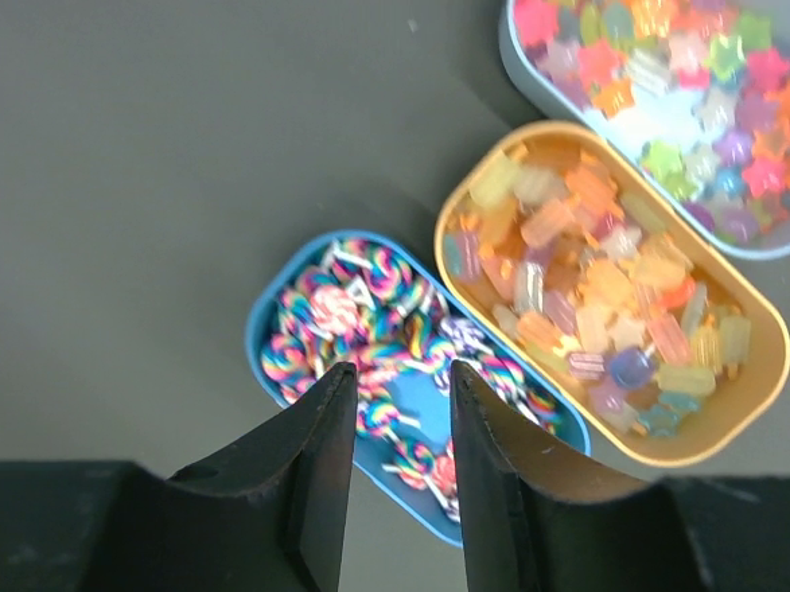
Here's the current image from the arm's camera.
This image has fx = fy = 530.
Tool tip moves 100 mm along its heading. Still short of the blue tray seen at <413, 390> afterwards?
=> Nope.
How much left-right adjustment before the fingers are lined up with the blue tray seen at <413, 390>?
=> Right by 7 mm.
